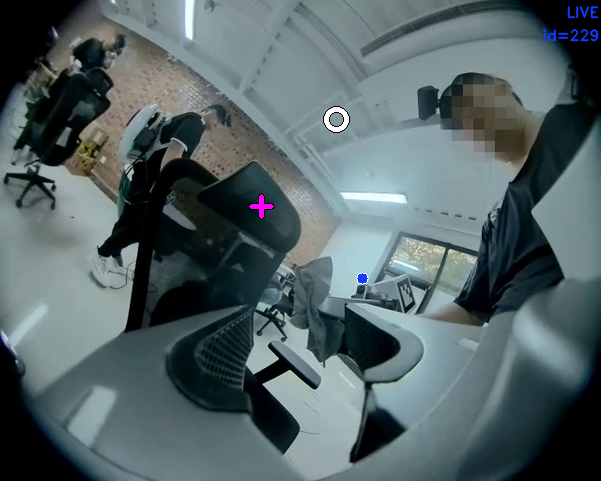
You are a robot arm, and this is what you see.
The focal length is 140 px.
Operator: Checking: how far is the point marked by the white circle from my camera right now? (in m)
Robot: approximately 1.66 metres
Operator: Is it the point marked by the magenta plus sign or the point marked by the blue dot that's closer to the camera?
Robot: the point marked by the magenta plus sign
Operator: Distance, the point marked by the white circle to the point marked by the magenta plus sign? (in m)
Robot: approximately 2.15 metres
